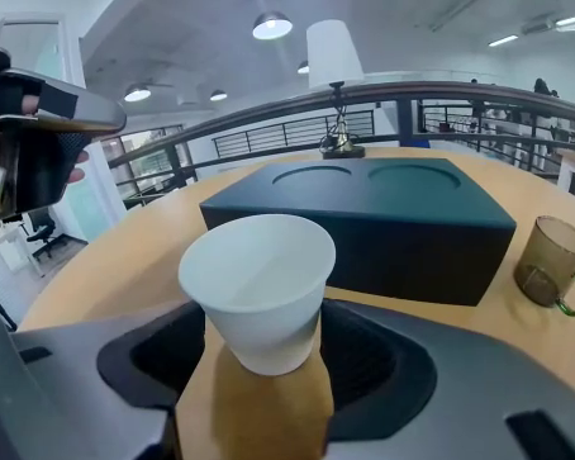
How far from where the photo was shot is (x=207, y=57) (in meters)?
3.38

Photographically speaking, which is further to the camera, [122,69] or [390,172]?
[122,69]

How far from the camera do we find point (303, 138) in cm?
541.5

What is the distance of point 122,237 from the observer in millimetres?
278

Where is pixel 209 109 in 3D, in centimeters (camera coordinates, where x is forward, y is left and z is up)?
(515.6, 245.0, 389.4)

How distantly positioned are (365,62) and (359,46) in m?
0.45

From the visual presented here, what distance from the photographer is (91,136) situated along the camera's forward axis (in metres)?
0.10

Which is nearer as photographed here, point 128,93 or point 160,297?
point 160,297

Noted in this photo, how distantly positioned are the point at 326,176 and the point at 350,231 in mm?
83

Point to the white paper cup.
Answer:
[259,284]

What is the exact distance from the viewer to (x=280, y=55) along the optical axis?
3.82m

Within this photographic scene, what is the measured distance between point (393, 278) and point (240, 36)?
17.590 feet

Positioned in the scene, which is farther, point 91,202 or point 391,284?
point 91,202

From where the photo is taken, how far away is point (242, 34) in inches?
117.38

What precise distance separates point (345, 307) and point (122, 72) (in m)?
5.25

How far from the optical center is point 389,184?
0.476ft

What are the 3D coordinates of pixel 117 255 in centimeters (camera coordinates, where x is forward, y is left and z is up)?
(22.2, 25.1, -4.5)

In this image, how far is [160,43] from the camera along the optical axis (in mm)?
2217
